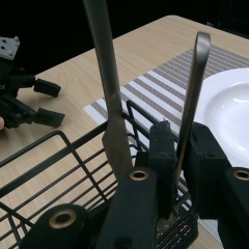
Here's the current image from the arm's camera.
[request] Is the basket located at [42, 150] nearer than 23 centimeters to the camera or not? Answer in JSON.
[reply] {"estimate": false}
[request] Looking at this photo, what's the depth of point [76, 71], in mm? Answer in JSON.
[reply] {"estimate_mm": 484}
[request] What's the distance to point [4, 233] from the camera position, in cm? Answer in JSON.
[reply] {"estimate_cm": 27.1}
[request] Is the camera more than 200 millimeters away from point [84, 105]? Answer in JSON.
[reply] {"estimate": true}
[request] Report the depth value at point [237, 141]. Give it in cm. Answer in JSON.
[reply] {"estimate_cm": 27.4}
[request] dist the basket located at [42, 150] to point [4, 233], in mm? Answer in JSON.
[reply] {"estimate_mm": 112}
